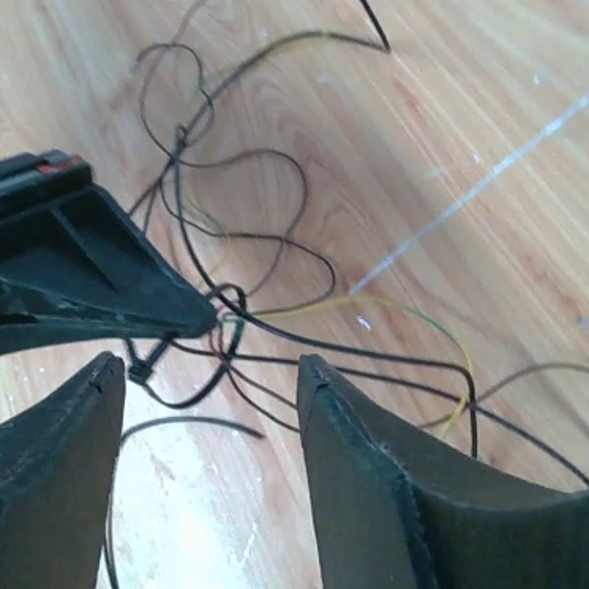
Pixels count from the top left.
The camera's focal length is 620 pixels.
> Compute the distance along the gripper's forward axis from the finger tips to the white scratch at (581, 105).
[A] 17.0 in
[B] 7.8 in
[B]
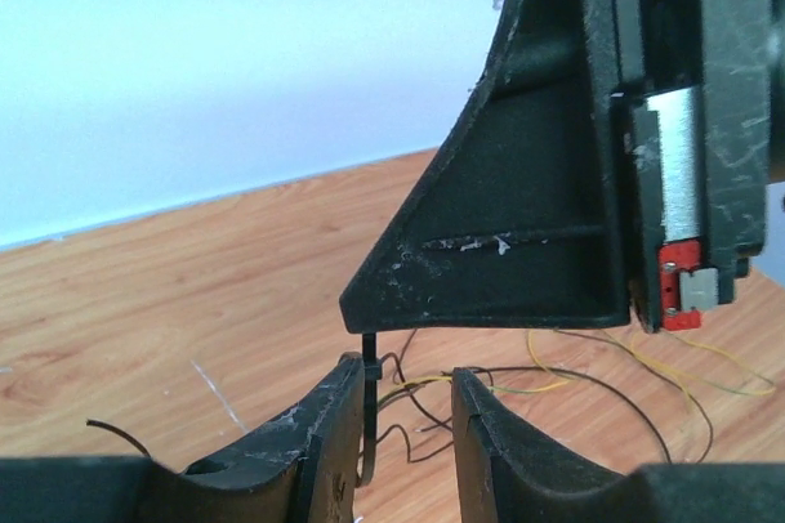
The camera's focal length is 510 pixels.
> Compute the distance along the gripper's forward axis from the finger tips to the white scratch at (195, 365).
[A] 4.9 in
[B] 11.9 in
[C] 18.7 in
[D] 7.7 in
[A]
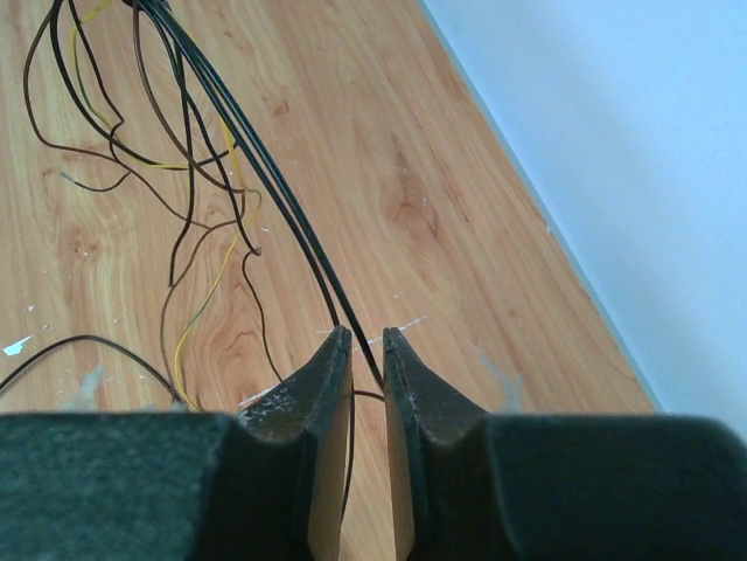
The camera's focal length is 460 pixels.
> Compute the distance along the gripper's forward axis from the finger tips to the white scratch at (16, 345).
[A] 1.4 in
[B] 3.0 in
[B]
